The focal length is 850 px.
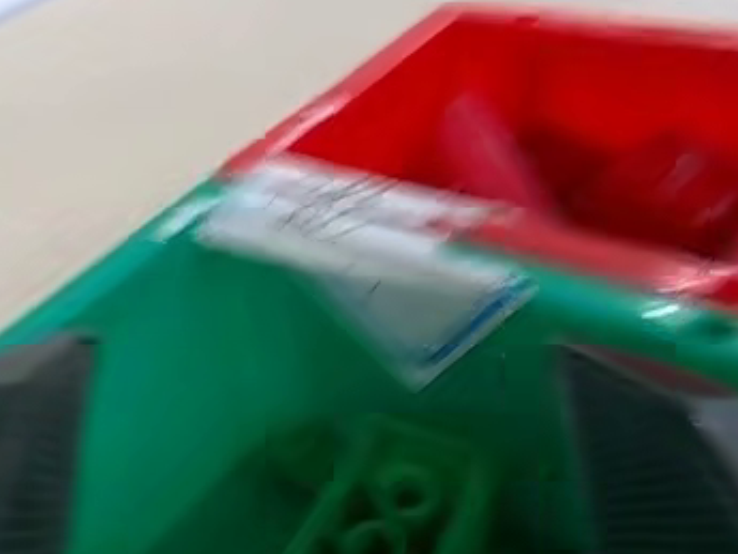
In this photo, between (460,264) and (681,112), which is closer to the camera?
(460,264)

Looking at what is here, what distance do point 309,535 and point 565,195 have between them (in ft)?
0.452

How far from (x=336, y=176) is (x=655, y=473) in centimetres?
14.1

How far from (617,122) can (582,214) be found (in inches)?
1.30

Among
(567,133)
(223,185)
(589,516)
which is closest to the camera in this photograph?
(589,516)

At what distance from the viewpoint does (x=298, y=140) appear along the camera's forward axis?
0.224m

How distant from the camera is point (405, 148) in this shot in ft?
0.853

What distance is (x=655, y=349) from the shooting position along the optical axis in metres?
0.154

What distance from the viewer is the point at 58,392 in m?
0.083

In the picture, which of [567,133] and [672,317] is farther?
[567,133]

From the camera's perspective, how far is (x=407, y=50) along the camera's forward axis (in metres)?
0.258

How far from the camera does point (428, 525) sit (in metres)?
0.184

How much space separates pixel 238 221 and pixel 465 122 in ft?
0.295

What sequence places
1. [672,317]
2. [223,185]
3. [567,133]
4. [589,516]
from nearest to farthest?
[589,516] → [672,317] → [223,185] → [567,133]

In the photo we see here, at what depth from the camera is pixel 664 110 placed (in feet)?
0.856

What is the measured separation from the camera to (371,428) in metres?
0.200

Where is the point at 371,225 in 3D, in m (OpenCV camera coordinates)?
(0.000, -0.012, 0.194)

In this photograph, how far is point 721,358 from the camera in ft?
0.485

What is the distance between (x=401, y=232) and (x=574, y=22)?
119mm

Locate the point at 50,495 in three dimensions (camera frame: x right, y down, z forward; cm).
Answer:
(-3.2, 2.2, 8.0)

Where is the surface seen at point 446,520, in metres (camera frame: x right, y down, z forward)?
(0.016, 0.053, 0.185)

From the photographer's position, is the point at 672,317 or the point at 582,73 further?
the point at 582,73

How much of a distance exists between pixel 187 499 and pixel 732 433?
0.521 feet
